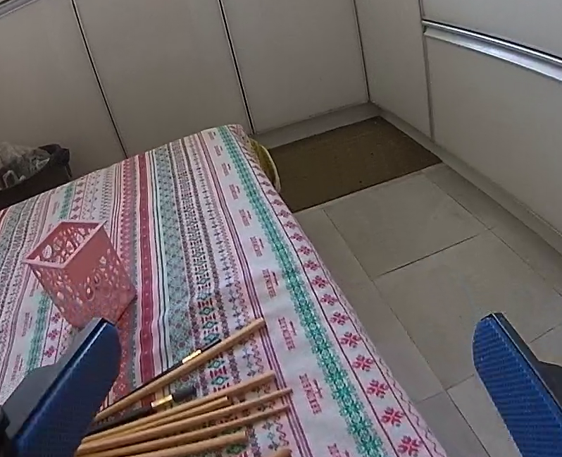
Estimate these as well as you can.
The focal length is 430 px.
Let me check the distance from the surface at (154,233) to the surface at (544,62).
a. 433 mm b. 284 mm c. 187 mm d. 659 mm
d
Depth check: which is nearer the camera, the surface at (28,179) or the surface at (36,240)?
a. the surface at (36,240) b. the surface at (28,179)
a
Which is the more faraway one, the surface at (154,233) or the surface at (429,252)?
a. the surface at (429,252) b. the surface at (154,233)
a
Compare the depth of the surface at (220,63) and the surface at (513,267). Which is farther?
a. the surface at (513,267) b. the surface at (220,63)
b
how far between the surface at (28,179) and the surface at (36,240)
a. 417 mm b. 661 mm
a
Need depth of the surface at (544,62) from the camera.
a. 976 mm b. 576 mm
b
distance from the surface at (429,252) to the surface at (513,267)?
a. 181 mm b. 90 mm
a
